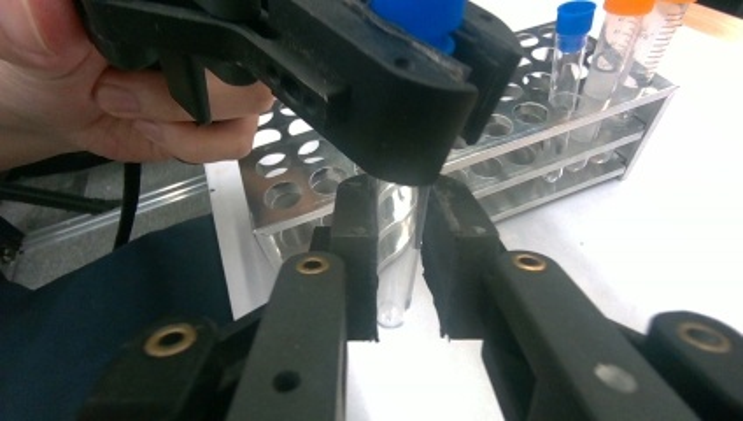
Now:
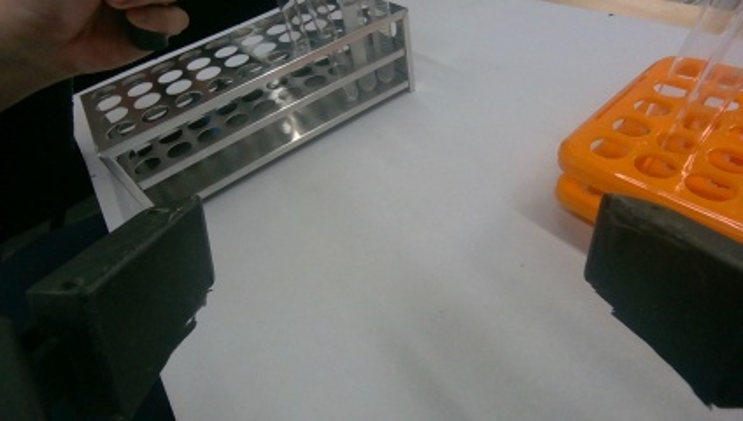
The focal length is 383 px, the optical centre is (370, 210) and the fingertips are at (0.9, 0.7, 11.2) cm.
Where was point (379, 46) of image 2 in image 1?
[612, 125]
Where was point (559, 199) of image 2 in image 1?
out of view
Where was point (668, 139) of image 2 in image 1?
out of view
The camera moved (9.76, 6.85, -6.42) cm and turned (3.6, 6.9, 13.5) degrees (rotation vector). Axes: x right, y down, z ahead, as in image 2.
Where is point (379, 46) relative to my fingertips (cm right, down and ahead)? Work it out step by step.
In image 1: (612, 125)
Lens distortion: small
Corrected for the turn = (612, 125) rotated by (-3.6, -6.9, -13.5) degrees = (528, 109)
Disparity in x = 528 - 379 = 149 px
Pixels from centre = 528 - 370 = 158 px
Depth = (focal length · move right - pixels from centre · move ahead) / disparity = (383 · 9.76 - 158 · (-6.42)) / 149 = (3738.08 - (-1014.36)) / 149 = 4752.44 / 149 = 31.9 cm
Right of the camera = (x - centre x) · depth / focal length = (379 - 370) · 31.9 / 383 = 0.7 cm
Down from the camera = (y - centre y) · depth / focal length = (46 - 210) · 31.9 / 383 = -13.7 cm
From the fingertips = (right, down, depth) - fingertips = (0.7, -13.7, 31.9) - (0.9, 0.7, 11.2) = (-0.2, -14.4, 20.7) cm
Between the fingers? no
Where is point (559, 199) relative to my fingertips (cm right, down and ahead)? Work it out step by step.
In image 1: out of view, so can't triangulate
Depth ≈ 22.1 cm
Right of the camera = (x - centre x) · depth / focal length = (559 - 370) · 22.1 / 383 = 10.9 cm
Down from the camera = (y - centre y) · depth / focal length = (199 - 210) · 22.1 / 383 = -0.6 cm
From the fingertips = (right, down, depth) - fingertips = (10.9, -0.6, 22.1) - (0.9, 0.7, 11.2) = (10.0, -1.3, 10.9) cm
Between the fingers? no
